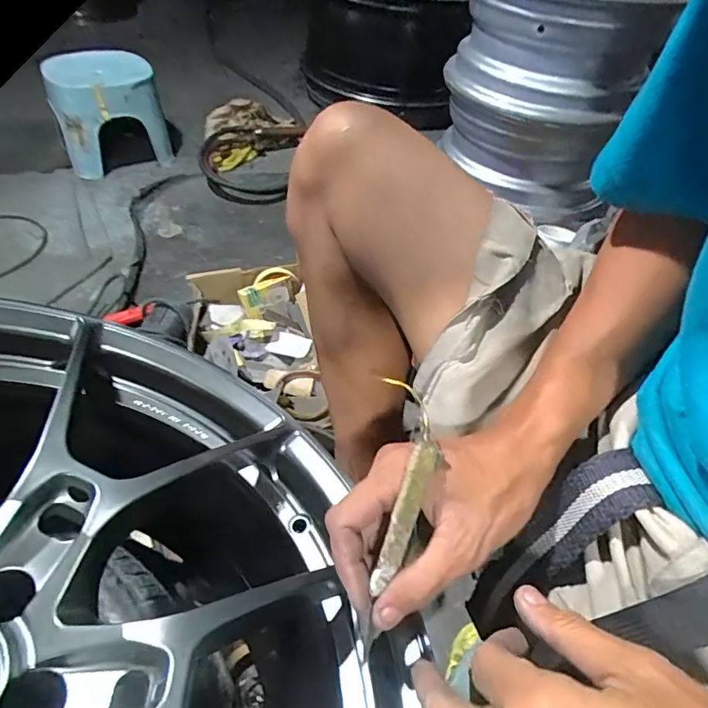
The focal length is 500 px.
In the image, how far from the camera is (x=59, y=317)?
405 millimetres

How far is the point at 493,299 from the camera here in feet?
1.170

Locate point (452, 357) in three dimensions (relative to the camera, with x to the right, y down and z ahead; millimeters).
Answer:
(73, 3, 372)

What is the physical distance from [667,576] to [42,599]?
1.029 ft

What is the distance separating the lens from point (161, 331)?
2.457 ft

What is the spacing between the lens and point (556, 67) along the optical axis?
0.741m

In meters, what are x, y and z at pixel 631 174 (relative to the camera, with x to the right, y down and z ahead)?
(0.166, -0.107, 0.298)

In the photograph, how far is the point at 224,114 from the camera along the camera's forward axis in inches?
52.97

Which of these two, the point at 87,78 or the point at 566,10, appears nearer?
the point at 566,10

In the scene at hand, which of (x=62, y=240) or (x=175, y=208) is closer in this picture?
(x=62, y=240)

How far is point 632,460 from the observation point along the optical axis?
10.95 inches

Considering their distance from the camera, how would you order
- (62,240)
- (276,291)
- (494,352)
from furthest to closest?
(62,240), (276,291), (494,352)

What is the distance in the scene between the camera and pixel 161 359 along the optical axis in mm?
426

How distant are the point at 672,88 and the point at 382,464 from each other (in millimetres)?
251

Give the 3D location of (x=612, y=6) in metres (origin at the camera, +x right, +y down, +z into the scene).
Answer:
(0.348, -0.468, 0.673)

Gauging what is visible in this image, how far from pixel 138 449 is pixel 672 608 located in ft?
1.310

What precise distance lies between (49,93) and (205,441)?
3.762ft

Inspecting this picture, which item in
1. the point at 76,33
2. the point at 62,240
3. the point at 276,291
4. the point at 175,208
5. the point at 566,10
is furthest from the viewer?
the point at 76,33

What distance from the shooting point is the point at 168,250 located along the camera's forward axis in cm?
102.5

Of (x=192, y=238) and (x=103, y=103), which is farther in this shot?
(x=103, y=103)

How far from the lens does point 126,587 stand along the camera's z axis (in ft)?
1.401

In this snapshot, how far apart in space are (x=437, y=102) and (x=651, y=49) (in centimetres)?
78.5

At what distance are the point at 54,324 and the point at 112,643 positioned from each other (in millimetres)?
256
